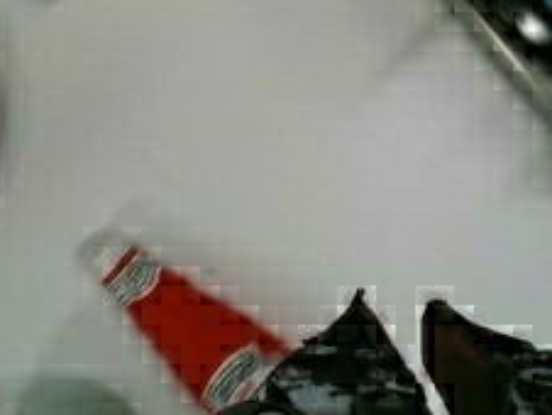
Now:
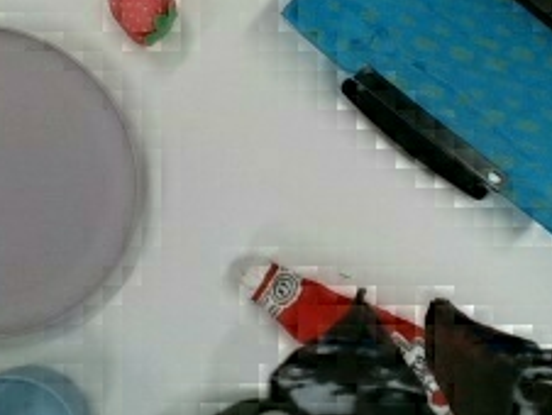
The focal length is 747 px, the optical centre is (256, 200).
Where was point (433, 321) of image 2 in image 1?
on the gripper
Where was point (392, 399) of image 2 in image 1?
on the gripper
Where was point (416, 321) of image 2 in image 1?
hidden
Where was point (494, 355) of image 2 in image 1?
on the gripper
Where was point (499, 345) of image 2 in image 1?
on the gripper
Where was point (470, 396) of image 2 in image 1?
on the gripper
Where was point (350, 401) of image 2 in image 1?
on the gripper
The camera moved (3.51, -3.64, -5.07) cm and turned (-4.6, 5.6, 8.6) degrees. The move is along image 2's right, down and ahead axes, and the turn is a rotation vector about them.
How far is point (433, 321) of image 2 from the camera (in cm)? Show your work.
Same point in image 1: it moves with the camera, so can't triangulate
Depth by eye ≈ 16.5 cm
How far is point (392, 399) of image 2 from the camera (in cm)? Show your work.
Same point in image 1: it moves with the camera, so can't triangulate
Depth by eye ≈ 11.0 cm
